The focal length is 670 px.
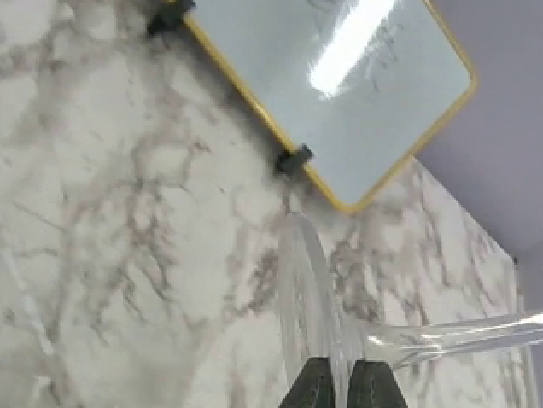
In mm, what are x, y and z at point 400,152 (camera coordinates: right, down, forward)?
(119, -47, 621)

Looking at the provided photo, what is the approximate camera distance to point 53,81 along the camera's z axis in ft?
1.529

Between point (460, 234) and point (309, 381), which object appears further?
point (460, 234)

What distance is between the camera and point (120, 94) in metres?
0.502

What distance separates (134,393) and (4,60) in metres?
0.217

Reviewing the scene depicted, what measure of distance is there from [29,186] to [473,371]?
47.9 cm

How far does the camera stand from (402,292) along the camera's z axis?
0.650 m

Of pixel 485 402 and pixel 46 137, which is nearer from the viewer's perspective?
pixel 46 137

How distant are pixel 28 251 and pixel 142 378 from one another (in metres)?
0.094

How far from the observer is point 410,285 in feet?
2.191

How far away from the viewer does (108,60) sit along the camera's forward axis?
0.512 metres

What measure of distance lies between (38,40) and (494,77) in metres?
0.509

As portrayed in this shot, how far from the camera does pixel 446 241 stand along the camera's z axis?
30.54 inches

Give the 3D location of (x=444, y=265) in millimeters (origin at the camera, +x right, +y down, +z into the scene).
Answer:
(196, 69, 743)

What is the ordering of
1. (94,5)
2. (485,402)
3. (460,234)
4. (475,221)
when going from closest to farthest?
(94,5)
(485,402)
(460,234)
(475,221)

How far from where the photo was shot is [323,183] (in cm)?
58.9

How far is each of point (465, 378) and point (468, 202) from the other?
1.025 feet

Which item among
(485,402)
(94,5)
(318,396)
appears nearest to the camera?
(318,396)

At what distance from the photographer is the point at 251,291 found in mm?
499

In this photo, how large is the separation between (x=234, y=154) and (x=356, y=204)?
0.116m

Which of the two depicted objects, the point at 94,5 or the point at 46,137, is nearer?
the point at 46,137

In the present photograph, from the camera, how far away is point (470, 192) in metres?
0.893

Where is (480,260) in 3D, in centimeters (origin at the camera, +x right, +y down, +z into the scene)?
(26.6, 7.0, 82.9)
